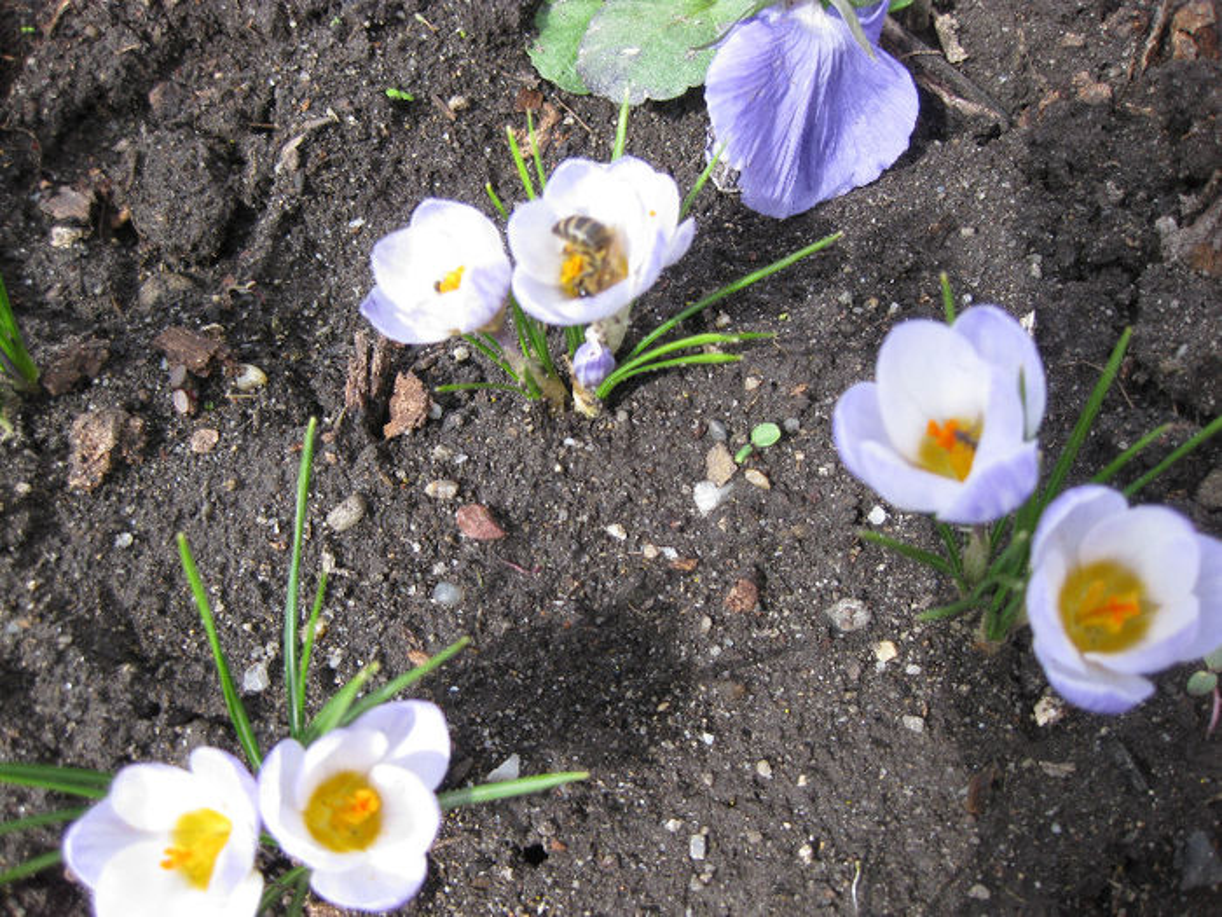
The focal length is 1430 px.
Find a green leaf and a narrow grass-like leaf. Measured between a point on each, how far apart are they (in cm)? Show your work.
Green leaf: pixel (508, 788), depth ≈ 27.6 cm
Narrow grass-like leaf: pixel (294, 589), depth ≈ 29.8 cm
Gap in the image plane ≈ 5.9 cm
Depth gap = 29.8 - 27.6 = 2.2 cm
Total distance = √(gap in the image plane² + depth gap²) = √(5.9² + 2.2²) = 6.3 cm
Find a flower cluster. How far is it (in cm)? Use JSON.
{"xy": [294, 799], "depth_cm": 25.9}
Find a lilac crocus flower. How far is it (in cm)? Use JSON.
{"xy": [948, 418], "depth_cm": 27.6}
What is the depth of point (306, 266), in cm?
39.8
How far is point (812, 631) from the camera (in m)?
0.331
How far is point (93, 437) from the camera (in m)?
0.358
